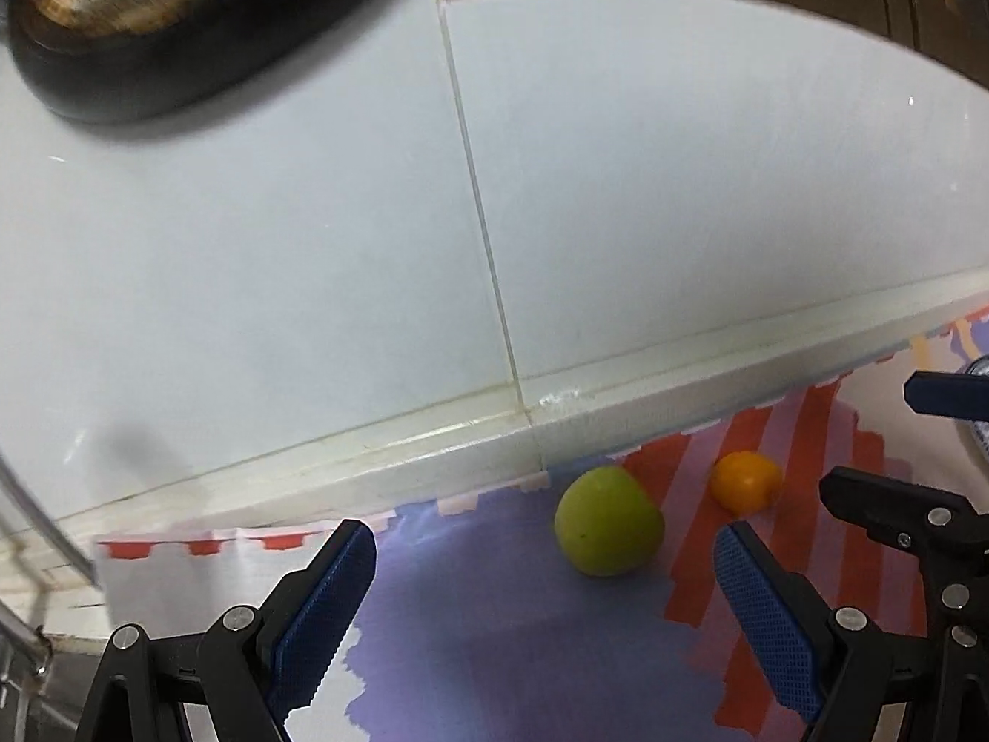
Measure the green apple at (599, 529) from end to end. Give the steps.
Actual span ≈ 4.3 cm
Edges: (565, 556), (646, 494)
Span in the image = sqrt((646 - 565)^2 + (556 - 494)^2) = 102 px
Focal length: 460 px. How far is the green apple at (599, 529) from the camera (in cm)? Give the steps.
Distance = focal length * actual span / span in the image = 460 * 4.3 / 102 = 19.4 cm
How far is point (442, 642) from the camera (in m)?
0.182
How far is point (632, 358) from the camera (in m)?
0.239
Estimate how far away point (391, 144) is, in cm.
15.0
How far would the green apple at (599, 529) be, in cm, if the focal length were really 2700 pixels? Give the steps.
Distance = focal length * actual span / span in the image = 2700 * 4.3 / 102 = 113.8 cm
